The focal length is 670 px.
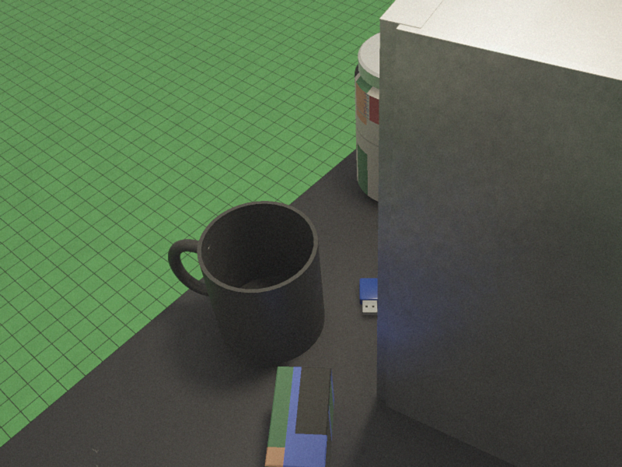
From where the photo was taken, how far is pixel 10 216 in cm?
190.5

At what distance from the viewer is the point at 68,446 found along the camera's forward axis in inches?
19.31

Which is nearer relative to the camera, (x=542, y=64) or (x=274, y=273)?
(x=542, y=64)

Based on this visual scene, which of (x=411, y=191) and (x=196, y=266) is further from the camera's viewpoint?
(x=196, y=266)

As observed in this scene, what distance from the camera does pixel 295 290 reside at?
47.0cm

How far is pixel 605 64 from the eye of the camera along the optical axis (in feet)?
0.781

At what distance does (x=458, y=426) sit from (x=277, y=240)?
0.199 meters

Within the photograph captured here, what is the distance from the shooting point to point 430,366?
425 millimetres

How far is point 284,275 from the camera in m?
0.576

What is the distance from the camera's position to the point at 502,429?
43.3cm

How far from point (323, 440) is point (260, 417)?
80mm

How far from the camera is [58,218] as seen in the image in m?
1.887

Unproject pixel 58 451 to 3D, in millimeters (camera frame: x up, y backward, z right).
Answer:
(-160, -488, -185)

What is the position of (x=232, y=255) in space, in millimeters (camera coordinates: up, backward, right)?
(-18, -541, -64)

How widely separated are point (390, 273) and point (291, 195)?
1514mm

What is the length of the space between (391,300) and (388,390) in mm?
108

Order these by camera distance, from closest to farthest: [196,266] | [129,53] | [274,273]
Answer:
[274,273] < [196,266] < [129,53]

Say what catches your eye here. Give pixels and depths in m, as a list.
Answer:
- mug (259, 261): 0.563 m
- plug (368, 295): 0.553 m
